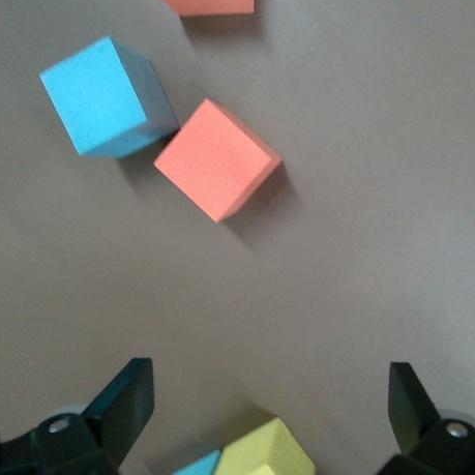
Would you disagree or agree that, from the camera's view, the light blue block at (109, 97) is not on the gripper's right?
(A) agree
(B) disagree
A
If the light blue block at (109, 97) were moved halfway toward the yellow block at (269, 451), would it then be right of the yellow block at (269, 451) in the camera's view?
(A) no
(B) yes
A
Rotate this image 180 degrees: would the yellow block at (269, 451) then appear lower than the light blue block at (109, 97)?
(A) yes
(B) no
B
